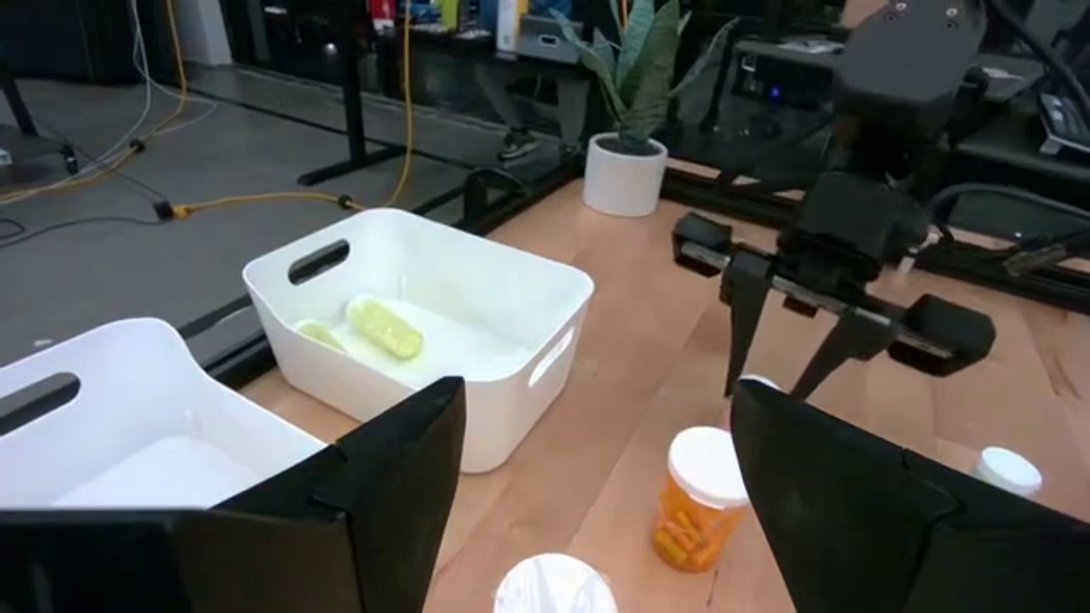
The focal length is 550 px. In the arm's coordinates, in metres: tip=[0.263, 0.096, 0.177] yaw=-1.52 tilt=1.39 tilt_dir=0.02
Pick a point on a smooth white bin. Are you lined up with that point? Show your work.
Smooth white bin: at (494, 300)
Where the gripper would land, going straight down: below the picture
Error right in the picture ≈ -0.034 m
Error up in the picture ≈ 0.278 m
Picture right, in the arm's axes = (cos(yaw), sin(yaw)) = (cos(-1.52), sin(-1.52)) = (0.051, -0.999)
Picture up, in the arm's axes = (-sin(yaw), cos(yaw)) = (0.999, 0.051)
Move = error right · picture right + error up · picture up = -0.034 · (0.051, -0.999) + 0.278 · (0.999, 0.051) = (0.276, 0.048) m
Target = tip + move = (0.263, 0.096) + (0.276, 0.048) = (0.539, 0.144) m
Length of the move = √(0.276² + 0.048²) = 0.280 m
Lined up (within 0.02 m)? 0.280 ≥ 0.02, so no
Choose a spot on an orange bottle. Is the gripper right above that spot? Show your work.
Orange bottle: at (702, 501)
Where the gripper would land, going straight down: below the picture
Error right in the picture ≈ 0.076 m
Error up in the picture ≈ 0.087 m
Picture right, in the arm's axes = (cos(yaw), sin(yaw)) = (cos(-1.52), sin(-1.52)) = (0.051, -0.999)
Picture up, in the arm's axes = (-sin(yaw), cos(yaw)) = (0.999, 0.051)
Move = error right · picture right + error up · picture up = 0.076 · (0.051, -0.999) + 0.087 · (0.999, 0.051) = (0.091, -0.071) m
Target = tip + move = (0.263, 0.096) + (0.091, -0.071) = (0.354, 0.025) m
Length of the move = √(0.091² + (-0.071)²) = 0.115 m
Lined up (within 0.02 m)? 0.115 ≥ 0.02, so no
